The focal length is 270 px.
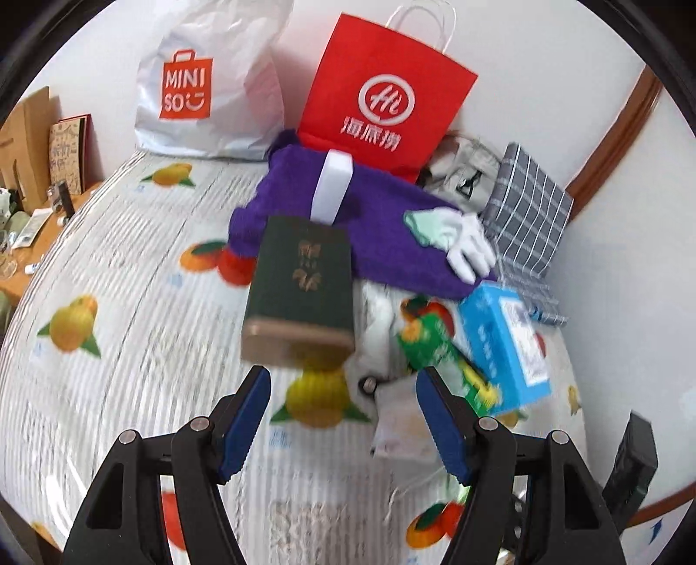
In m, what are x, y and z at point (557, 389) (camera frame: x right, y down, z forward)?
(0.379, 0.155, 0.344)

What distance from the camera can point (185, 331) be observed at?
0.652 feet

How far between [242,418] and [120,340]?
0.185 meters

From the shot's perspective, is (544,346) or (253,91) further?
(544,346)

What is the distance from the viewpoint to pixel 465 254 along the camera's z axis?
35.2cm

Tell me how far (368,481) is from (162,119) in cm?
48.6

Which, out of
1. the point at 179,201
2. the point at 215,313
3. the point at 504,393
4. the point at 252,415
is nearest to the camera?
the point at 252,415

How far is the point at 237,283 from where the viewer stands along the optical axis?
0.242m

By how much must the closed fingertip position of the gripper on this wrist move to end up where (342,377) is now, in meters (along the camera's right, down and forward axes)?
(-0.001, 0.032, 0.101)

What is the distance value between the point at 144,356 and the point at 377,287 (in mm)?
250

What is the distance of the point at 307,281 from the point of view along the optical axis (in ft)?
0.640

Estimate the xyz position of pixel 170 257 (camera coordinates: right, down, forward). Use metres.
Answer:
(-0.176, -0.045, 0.228)

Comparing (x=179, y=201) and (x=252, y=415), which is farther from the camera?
(x=179, y=201)

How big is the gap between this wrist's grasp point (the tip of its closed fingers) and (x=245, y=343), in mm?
80

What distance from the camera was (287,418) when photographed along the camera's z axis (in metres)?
0.193

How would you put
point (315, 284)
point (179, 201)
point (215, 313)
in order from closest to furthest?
point (315, 284) → point (215, 313) → point (179, 201)

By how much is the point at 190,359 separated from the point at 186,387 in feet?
0.077

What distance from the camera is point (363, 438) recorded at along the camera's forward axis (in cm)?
20.5

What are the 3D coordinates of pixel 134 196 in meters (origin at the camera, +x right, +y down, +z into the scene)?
(-0.270, -0.137, 0.246)

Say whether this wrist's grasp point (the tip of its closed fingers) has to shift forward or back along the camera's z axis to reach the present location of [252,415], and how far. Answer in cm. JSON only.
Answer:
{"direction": "back", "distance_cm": 5.0}

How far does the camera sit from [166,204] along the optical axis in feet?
0.851

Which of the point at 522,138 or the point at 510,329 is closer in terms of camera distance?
the point at 510,329

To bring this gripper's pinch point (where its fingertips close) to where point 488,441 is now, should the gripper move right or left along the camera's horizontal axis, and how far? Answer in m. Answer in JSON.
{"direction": "right", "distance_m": 0.043}

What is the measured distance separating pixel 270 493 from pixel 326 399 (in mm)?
93

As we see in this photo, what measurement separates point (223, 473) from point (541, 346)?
514 mm

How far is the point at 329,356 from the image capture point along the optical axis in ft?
0.638

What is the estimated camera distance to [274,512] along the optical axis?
0.147 m
